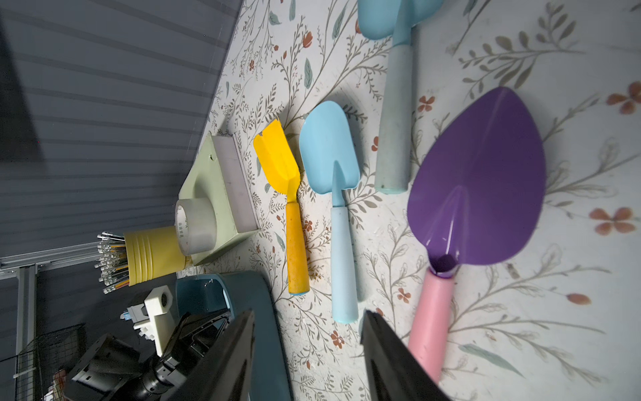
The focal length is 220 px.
Operator: If a cover slid in from the right edge of the image, would the purple shovel @ (475,204) be hidden before or after the yellow shovel @ (270,145)?
Robot: Before.
Operator: Counting the pale handle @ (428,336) and the light blue shovel @ (328,155), how many lie further right in the image than the light blue shovel @ (328,155): none or one?
Robot: One.
Operator: Flicking between left and right images of a stereo camera here, which would appear to jump more: the pale handle or the light blue shovel @ (328,155)?
Robot: The pale handle.
Operator: If the purple shovel @ (475,204) tows the yellow shovel @ (270,145) behind it, which way is the pair heading in the image, right or left?
Robot: Right.
Operator: A robot ignoring depth compares the image sizes of the light blue shovel @ (328,155) and the purple shovel @ (475,204). Would it overestimate or underestimate the true size of the light blue shovel @ (328,155) relative to the purple shovel @ (475,204)?
Robot: Underestimate.
Operator: Would the light blue shovel @ (328,155) have to shift right in the image to move horizontally toward the pale handle?
Robot: Yes.
